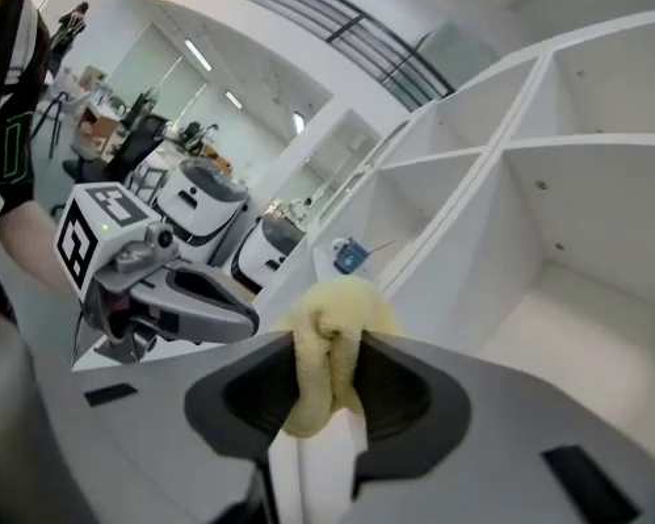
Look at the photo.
<question>please estimate depth for the cloth located at (330, 335)
Roughly is fine. Answer in a sentence.</question>
<answer>The camera is separated from the cloth located at (330, 335) by 0.10 metres.</answer>
<question>Which is at a greater distance from the camera, the spot at pixel (227, 145) or the spot at pixel (427, 189)? Answer in a sentence.</question>
<answer>Of the spot at pixel (227, 145) and the spot at pixel (427, 189), the more remote from the camera is the spot at pixel (227, 145).</answer>
<question>What's the depth of the spot at pixel (433, 87) in this frame? Roughly is fine. Answer in a sentence.</question>
<answer>The spot at pixel (433, 87) appears at a camera distance of 1.83 metres.</answer>
<question>distance camera the spot at pixel (231, 315)
Roughly is fine. Answer in a sentence.</question>
<answer>In camera coordinates, the spot at pixel (231, 315) has a depth of 0.15 metres.</answer>
